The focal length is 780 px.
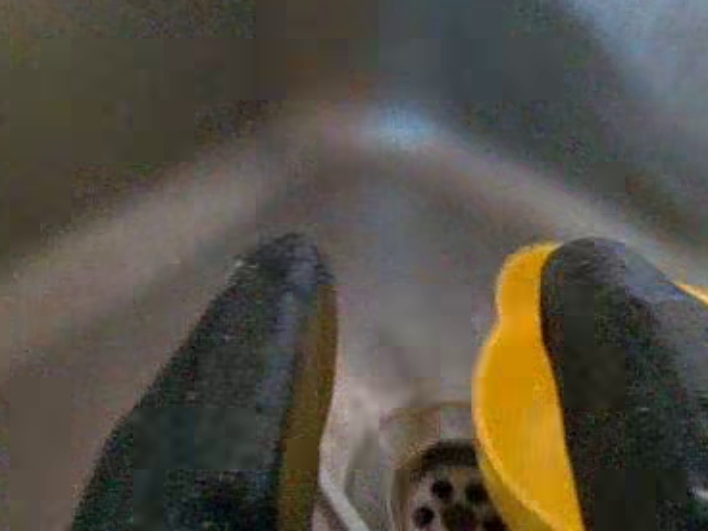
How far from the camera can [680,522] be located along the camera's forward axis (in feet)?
0.195

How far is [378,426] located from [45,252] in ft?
0.503

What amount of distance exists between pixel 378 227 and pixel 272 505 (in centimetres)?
31.4

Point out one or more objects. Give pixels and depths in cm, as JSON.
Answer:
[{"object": "drain", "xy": [447, 510], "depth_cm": 29.0}]

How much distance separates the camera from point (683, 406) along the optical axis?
0.064 meters

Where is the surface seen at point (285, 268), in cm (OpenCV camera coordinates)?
(-0.7, 0.0, 8.4)

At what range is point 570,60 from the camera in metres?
0.303

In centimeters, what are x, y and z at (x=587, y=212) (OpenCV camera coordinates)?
(10.4, -2.4, 33.6)

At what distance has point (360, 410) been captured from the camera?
314 mm

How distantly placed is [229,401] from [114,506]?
1.2cm

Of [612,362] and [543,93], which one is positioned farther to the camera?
[543,93]

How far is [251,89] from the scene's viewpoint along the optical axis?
36.0 centimetres

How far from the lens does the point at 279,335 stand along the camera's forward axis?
75 millimetres

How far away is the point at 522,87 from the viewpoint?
0.326 meters

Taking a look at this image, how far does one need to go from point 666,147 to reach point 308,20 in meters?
0.167

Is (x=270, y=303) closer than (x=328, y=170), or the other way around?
(x=270, y=303)

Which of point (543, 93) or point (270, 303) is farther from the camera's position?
point (543, 93)

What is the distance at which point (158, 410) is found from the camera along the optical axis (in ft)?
0.221
